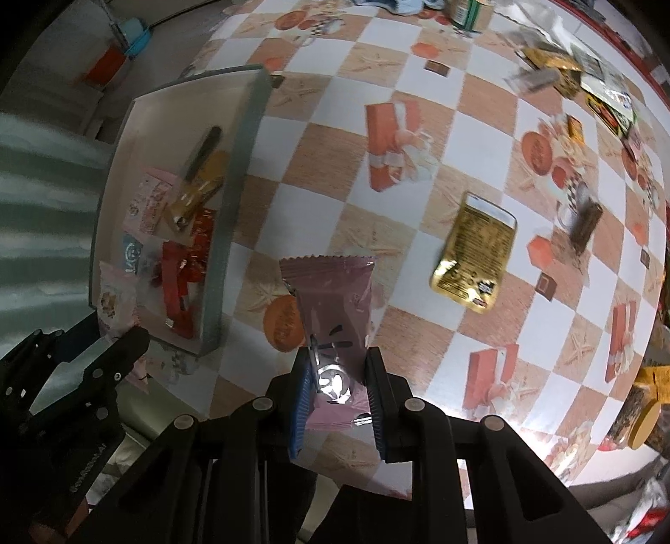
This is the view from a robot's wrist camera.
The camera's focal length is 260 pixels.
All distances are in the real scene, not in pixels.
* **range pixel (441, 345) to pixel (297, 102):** 266 mm.
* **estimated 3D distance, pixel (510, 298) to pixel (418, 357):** 98 mm.
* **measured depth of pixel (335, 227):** 217 mm.
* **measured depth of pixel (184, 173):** 225 mm.
